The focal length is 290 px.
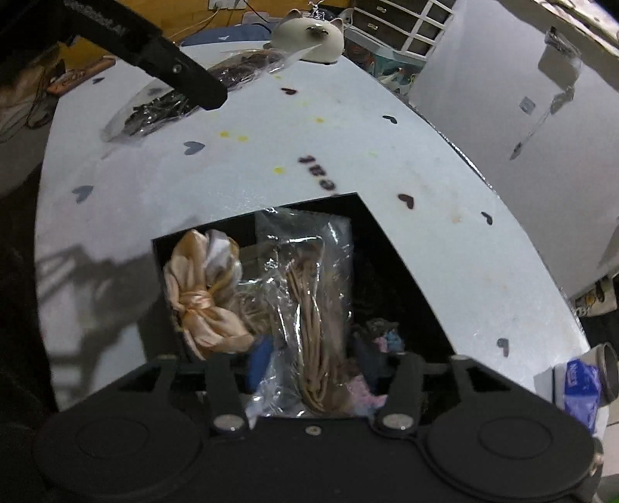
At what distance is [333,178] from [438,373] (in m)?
0.32

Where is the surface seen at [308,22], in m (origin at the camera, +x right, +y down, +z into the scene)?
(-0.017, -0.560, 0.476)

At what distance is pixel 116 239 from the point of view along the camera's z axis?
0.24 meters

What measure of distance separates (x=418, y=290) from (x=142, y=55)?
0.752ft

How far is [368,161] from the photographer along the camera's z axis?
1.308 feet

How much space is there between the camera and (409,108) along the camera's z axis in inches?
21.80

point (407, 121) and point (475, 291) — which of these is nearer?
point (475, 291)

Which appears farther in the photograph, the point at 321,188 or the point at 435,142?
the point at 435,142

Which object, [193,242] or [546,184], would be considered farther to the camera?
[546,184]

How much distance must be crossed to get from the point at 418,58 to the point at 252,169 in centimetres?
110.9

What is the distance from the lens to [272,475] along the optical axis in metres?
0.04

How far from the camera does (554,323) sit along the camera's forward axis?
356 mm

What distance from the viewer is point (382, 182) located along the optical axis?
1.256 ft

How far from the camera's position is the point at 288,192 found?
324 millimetres

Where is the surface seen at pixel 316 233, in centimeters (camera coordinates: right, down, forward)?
(0.0, -2.3, 18.9)

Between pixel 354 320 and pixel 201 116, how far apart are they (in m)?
0.36

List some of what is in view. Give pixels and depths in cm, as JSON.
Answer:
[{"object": "box", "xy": [406, 293], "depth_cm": 22.7}, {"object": "worktop", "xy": [151, 171], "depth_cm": 28.7}]

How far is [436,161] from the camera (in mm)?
464
